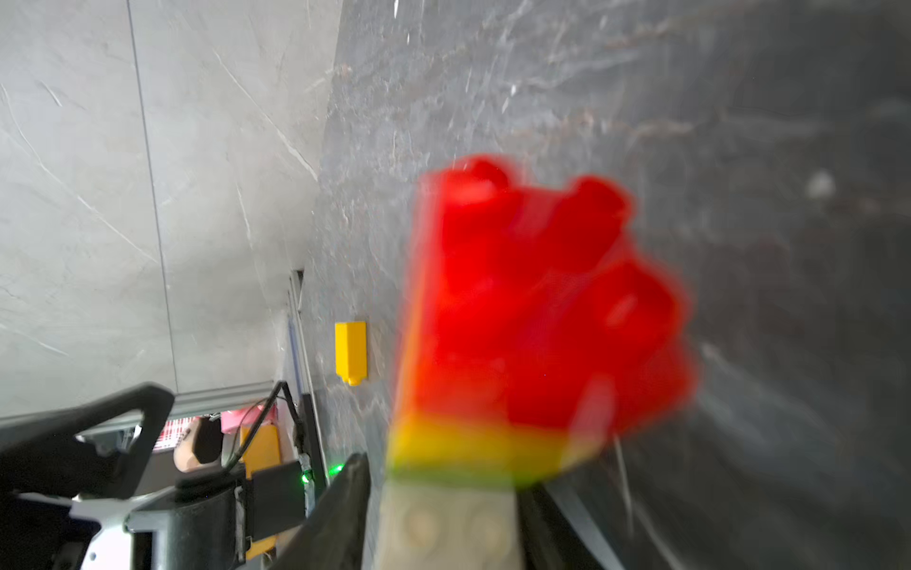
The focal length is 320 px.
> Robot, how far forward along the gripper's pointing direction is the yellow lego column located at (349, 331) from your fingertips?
~13.4 centimetres.
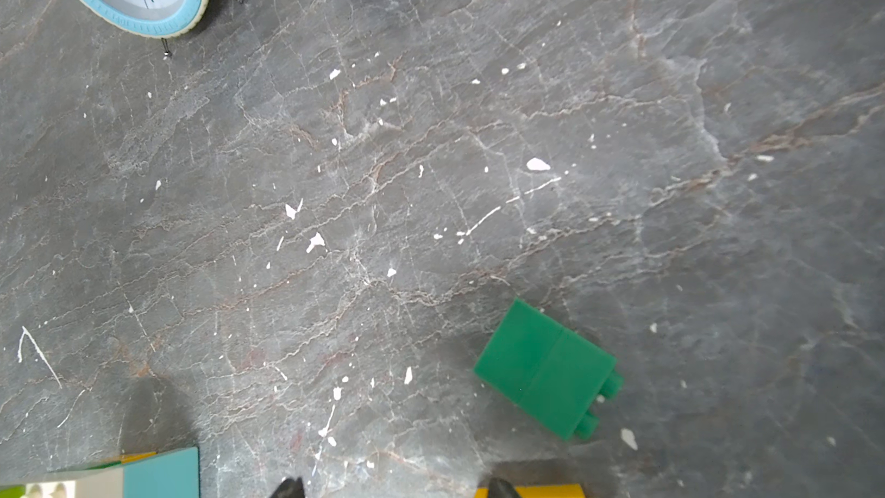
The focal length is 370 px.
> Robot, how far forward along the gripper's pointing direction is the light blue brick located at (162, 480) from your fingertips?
~5.5 centimetres.
